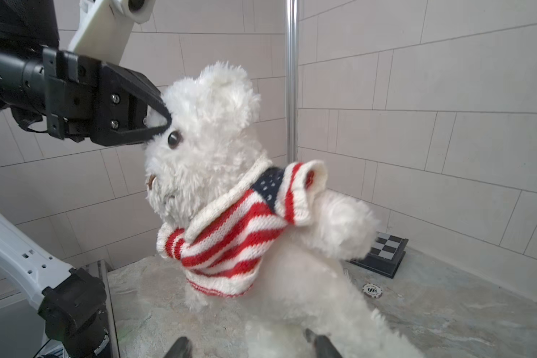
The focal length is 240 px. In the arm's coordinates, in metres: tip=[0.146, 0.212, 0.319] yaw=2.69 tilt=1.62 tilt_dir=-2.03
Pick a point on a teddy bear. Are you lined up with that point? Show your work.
Teddy bear: at (213, 138)
Where the gripper would land if it went straight down: below the picture
Offset right in the picture: about -0.019 m
Offset up in the picture: about 0.131 m
Picture right, in the arm's axes = (cos(yaw), sin(yaw)) = (cos(2.69), sin(2.69)) = (-0.900, 0.436)
Picture up, in the arm's axes = (-sin(yaw), cos(yaw)) = (-0.436, -0.900)
Move = offset right * picture right + offset up * picture up = -0.019 * (-0.900, 0.436) + 0.131 * (-0.436, -0.900) = (-0.040, -0.126) m
Target = tip + move = (0.146, 0.212) + (-0.040, -0.126) = (0.106, 0.086) m
Length of the move = sqrt((-0.040)^2 + (-0.126)^2) = 0.132 m
Lined up (within 0.02 m)? 0.132 >= 0.02, so no
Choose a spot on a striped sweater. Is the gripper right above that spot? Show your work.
Striped sweater: at (231, 236)
Where the gripper would land if it went straight down: below the picture
Offset right in the picture: about -0.010 m
Offset up in the picture: about 0.092 m
Picture right, in the arm's axes = (cos(yaw), sin(yaw)) = (cos(2.69), sin(2.69)) = (-0.900, 0.436)
Picture up, in the arm's axes = (-sin(yaw), cos(yaw)) = (-0.436, -0.900)
Move = offset right * picture right + offset up * picture up = -0.010 * (-0.900, 0.436) + 0.092 * (-0.436, -0.900) = (-0.031, -0.087) m
Target = tip + move = (0.146, 0.212) + (-0.031, -0.087) = (0.115, 0.125) m
Length of the move = sqrt((-0.031)^2 + (-0.087)^2) = 0.092 m
Lined up (within 0.02 m)? 0.092 >= 0.02, so no
